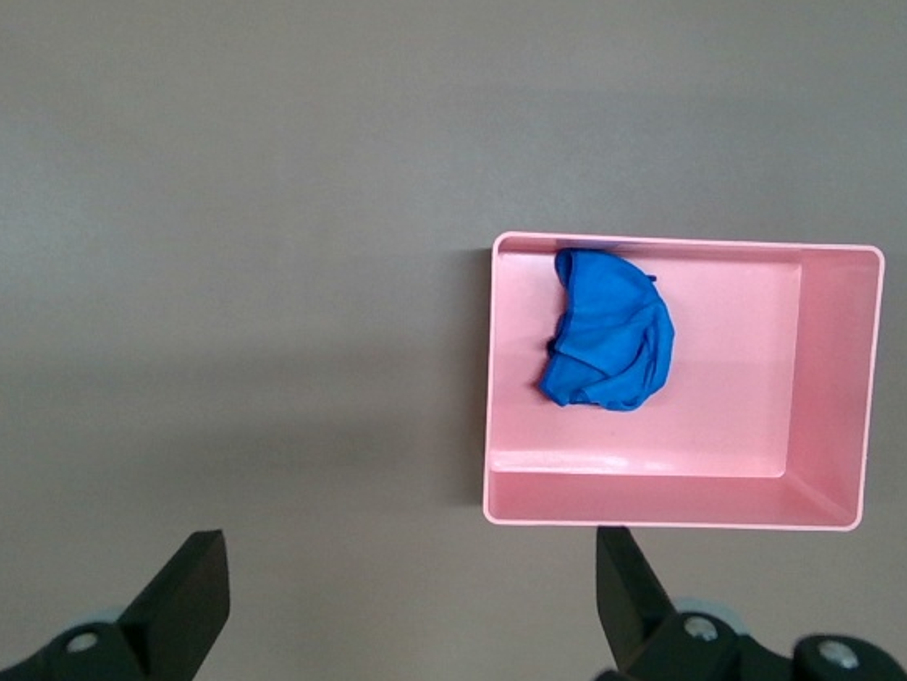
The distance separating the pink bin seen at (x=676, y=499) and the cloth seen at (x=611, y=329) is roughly 6.6 in.
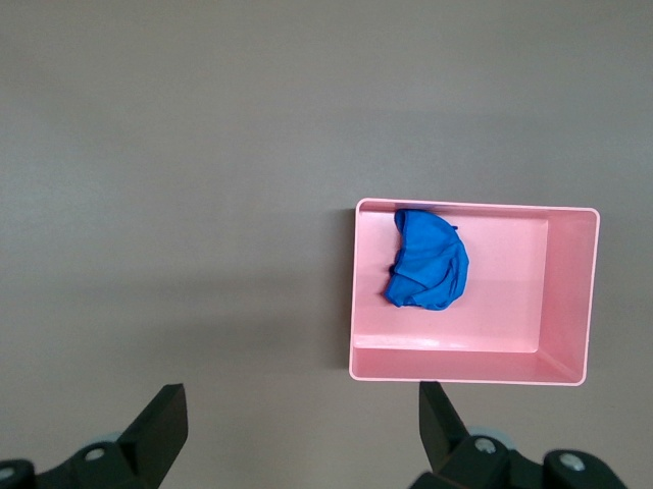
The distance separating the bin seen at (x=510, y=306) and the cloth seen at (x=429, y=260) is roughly 6.6 in.
